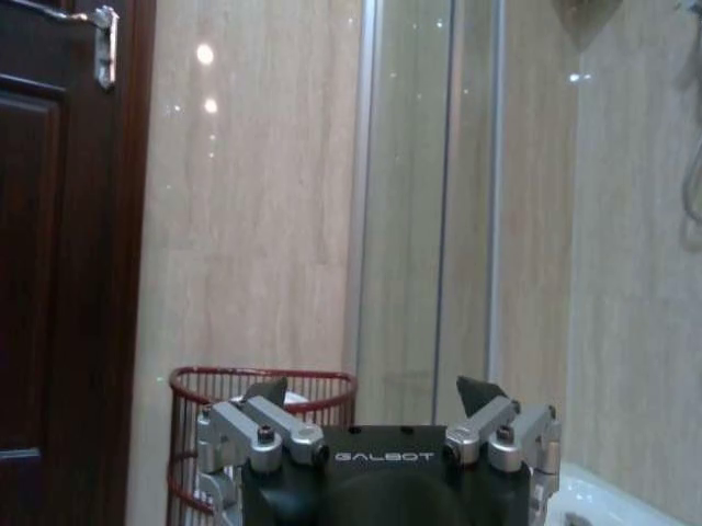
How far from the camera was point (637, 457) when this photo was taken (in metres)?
1.04

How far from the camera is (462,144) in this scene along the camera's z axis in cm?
61.3

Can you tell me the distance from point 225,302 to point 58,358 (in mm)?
388

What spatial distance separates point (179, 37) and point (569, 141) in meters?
1.25

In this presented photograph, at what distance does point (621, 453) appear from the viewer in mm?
1079

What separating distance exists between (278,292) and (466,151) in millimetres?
516

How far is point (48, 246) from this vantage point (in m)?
0.82

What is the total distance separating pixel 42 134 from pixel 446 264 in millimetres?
914

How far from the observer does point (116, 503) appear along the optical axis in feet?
2.51

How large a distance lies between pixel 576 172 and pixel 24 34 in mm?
1598

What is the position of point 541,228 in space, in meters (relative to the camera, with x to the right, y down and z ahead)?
(0.633, -0.108, 1.223)

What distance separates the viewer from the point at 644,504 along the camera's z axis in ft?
3.37

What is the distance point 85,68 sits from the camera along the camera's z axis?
0.84m

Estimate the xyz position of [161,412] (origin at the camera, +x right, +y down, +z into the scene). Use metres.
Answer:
(-0.436, 0.240, 0.809)

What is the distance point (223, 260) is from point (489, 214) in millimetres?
601

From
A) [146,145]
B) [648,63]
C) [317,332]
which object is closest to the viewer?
[146,145]

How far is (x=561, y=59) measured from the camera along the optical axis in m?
1.27

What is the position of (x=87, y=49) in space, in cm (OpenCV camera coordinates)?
(-62.8, -38.9, 83.9)

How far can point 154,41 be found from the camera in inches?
31.18

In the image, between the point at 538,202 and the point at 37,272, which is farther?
the point at 538,202

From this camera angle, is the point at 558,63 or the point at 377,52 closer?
the point at 377,52

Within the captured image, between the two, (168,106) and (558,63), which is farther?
(558,63)

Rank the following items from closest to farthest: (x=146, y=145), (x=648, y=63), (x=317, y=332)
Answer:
(x=146, y=145) < (x=317, y=332) < (x=648, y=63)
